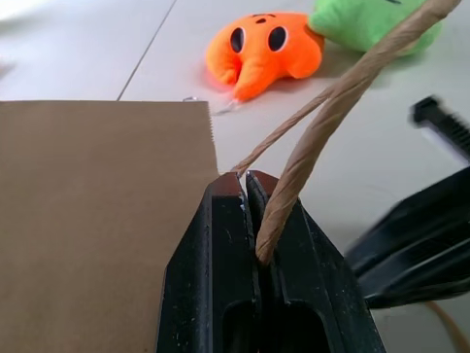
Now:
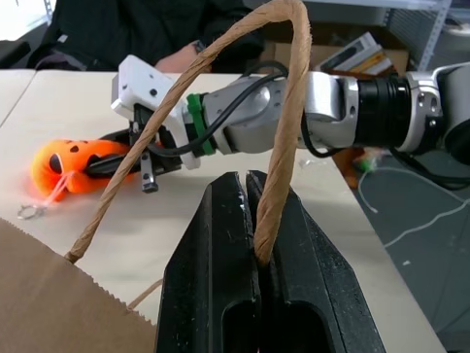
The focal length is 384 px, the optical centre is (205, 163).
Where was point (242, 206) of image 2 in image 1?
on the gripper
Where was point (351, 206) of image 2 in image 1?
out of view
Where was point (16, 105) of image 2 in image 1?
[173, 6]
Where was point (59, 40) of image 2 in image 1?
out of view
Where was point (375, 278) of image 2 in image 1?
out of view
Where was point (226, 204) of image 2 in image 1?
on the gripper
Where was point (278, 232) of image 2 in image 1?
on the gripper
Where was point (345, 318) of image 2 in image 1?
on the gripper
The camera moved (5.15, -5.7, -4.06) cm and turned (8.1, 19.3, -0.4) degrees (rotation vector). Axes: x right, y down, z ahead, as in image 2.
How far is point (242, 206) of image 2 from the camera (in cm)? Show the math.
Match in image 1: it moves with the camera, so can't triangulate
Estimated depth ≈ 7.5 cm
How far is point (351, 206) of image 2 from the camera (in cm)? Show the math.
Match in image 1: out of view, so can't triangulate
Estimated depth ≈ 38.5 cm
